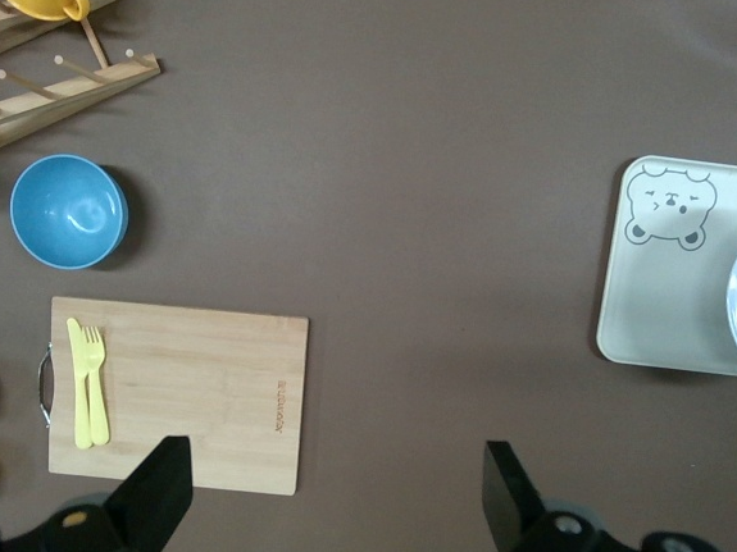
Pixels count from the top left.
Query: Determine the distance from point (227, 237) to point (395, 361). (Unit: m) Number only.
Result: 0.269
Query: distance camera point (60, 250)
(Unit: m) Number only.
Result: 0.608
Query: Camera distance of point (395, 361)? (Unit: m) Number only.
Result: 0.649
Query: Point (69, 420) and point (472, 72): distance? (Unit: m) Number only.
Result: 0.685
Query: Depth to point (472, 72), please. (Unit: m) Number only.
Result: 0.616
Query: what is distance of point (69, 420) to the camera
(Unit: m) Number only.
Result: 0.647
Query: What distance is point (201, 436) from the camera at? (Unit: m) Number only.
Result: 0.647
